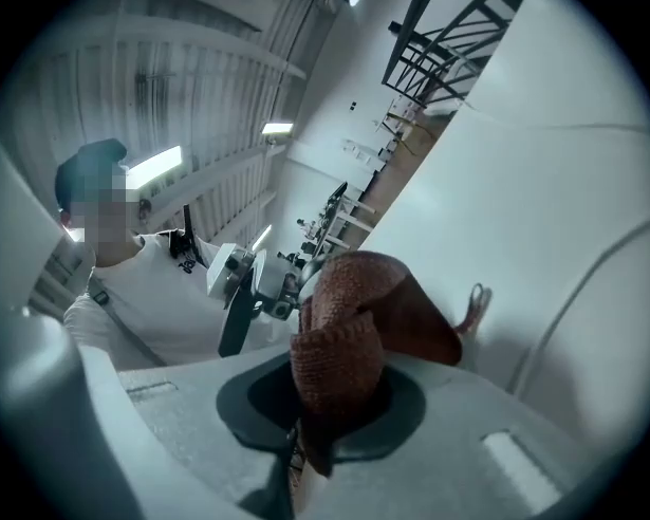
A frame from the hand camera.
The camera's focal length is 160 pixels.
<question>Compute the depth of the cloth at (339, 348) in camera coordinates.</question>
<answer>5.5 centimetres</answer>
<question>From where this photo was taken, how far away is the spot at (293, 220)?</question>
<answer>540.2 centimetres</answer>
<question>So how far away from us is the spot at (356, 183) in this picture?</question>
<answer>420.3 centimetres</answer>
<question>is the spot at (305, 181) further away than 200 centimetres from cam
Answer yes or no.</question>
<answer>yes</answer>
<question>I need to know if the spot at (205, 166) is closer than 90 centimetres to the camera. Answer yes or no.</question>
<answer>no</answer>
